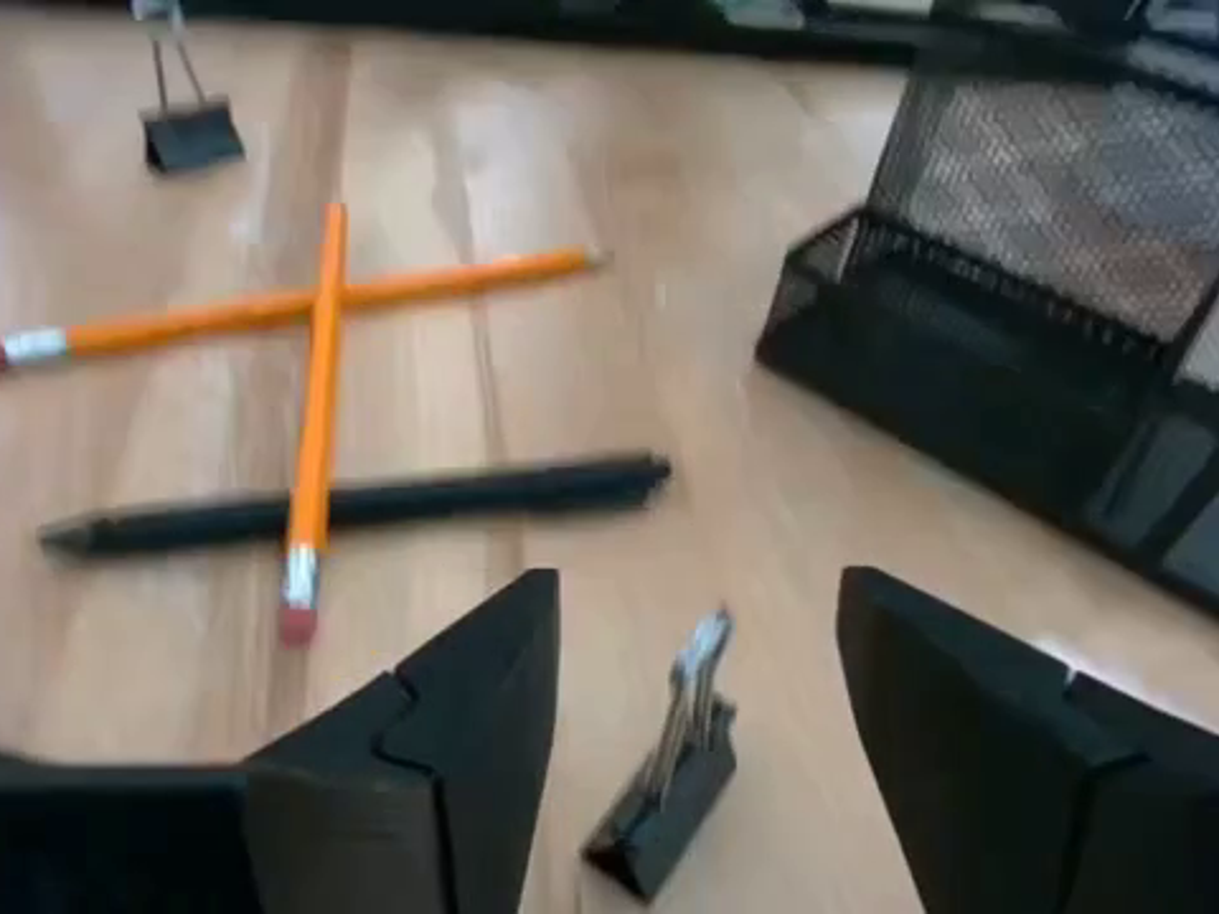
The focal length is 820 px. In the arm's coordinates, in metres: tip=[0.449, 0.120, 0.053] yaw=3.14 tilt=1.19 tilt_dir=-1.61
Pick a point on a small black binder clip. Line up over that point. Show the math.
Small black binder clip: at (671, 760)
Spot straight below the gripper: (659, 743)
Error right in the image ~ 0.002 m
Error up in the image ~ -0.002 m
Image right, in the arm's axes = (cos(yaw), sin(yaw)) = (cos(3.14), sin(3.14)) = (-1.000, 0.002)
Image up, in the arm's axes = (-sin(yaw), cos(yaw)) = (-0.002, -1.000)
Move = error right * image right + error up * image up = 0.002 * (-1.000, 0.002) + (-0.002) * (-0.002, -1.000) = (-0.002, 0.002) m
Target = tip + move = (0.449, 0.120) + (-0.002, 0.002) = (0.447, 0.122) m
Length of the move = sqrt((-0.002)**2 + 0.002**2) = 0.003 m
Lined up before the move (within 0.02 m)? 0.003 < 0.02, so yes
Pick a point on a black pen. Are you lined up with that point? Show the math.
Black pen: at (364, 498)
Spot straight below the gripper: (659, 743)
Error right in the image ~ -0.065 m
Error up in the image ~ 0.067 m
Image right, in the arm's axes = (cos(yaw), sin(yaw)) = (cos(3.14), sin(3.14)) = (-1.000, 0.002)
Image up, in the arm's axes = (-sin(yaw), cos(yaw)) = (-0.002, -1.000)
Move = error right * image right + error up * image up = -0.065 * (-1.000, 0.002) + 0.067 * (-0.002, -1.000) = (0.065, -0.067) m
Target = tip + move = (0.449, 0.120) + (0.065, -0.067) = (0.514, 0.053) m
Length of the move = sqrt(0.065**2 + (-0.067)**2) = 0.093 m
Lined up (within 0.02 m)? 0.093 >= 0.02, so no
